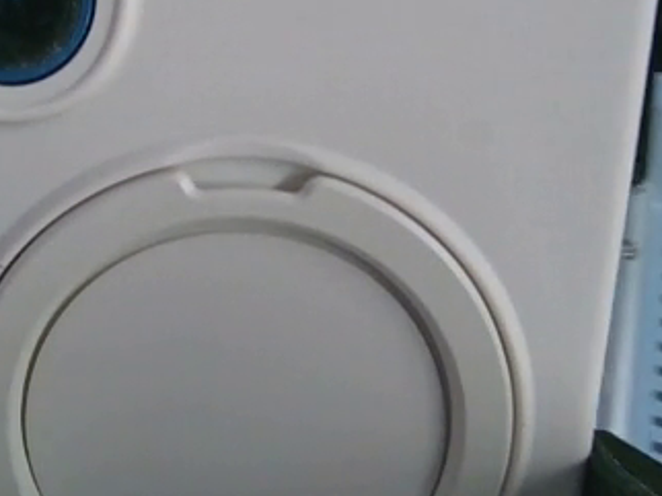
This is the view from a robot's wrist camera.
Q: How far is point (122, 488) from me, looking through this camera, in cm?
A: About 7.9 centimetres from the camera.
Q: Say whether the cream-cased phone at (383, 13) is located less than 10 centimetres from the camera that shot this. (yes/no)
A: Yes
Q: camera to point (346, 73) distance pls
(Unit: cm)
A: 7.0 centimetres.
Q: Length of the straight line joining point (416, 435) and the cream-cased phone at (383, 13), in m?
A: It comes to 0.040 metres.
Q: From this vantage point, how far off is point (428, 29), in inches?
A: Roughly 2.8 inches.
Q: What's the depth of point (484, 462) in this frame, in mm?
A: It's about 82 millimetres away.
